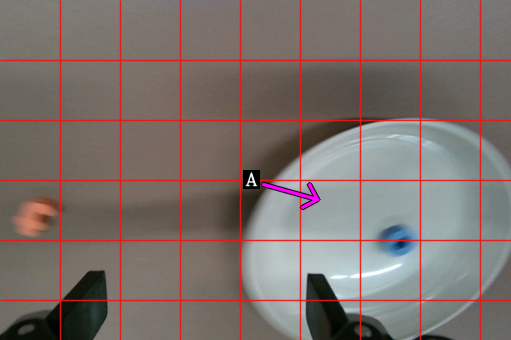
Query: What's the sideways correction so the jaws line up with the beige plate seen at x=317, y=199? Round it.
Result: right: 7 cm
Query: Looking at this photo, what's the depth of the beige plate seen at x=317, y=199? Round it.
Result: about 25 cm
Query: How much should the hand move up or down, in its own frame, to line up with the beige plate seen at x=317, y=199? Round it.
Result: up: 2 cm
